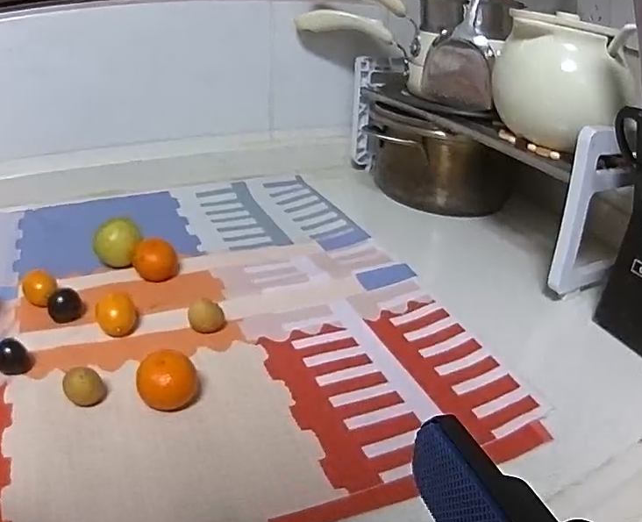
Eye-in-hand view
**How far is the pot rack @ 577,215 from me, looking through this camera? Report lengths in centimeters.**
44.8

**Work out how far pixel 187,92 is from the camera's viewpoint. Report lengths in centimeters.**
66.0

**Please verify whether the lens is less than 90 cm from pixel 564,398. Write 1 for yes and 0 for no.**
1

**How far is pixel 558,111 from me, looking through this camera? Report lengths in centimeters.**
45.7

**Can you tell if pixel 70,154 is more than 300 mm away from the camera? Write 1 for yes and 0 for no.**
1

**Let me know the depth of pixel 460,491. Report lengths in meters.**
0.094

